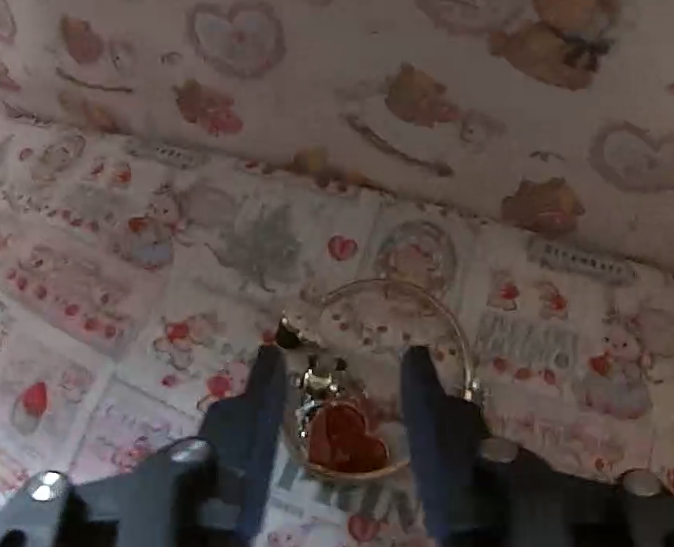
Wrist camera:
the printed cloth at <30, 334> or the red heart charm at <346, 440> nearer to camera
Answer: red heart charm
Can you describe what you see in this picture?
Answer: Two dark gripper fingers are positioned over a thin gold bangle with charms, including a red heart, lying on a pink and white surface printed with cute animals and strawberries.
Are the camera and the bear-patterned padded wall at <425, 18> less than 7 inches apart? Answer yes or no.
Answer: yes
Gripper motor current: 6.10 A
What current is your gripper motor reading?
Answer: 6.10 A
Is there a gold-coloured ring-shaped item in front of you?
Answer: Yes, there is.
depth of the point at <175, 422>
Answer in inches.
Answer: 5.5
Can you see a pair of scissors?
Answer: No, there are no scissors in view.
